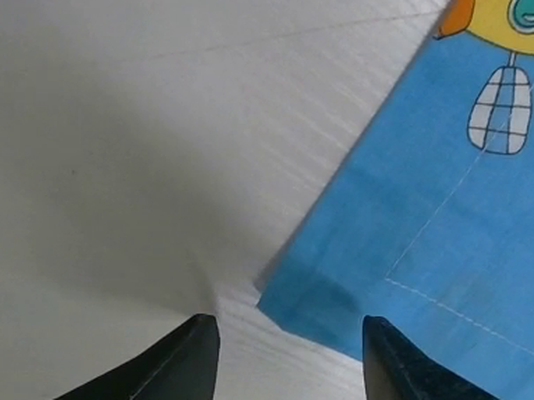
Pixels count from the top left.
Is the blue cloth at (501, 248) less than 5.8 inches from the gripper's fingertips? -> yes
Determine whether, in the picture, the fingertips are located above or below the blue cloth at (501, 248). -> below
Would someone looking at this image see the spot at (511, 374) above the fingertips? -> no
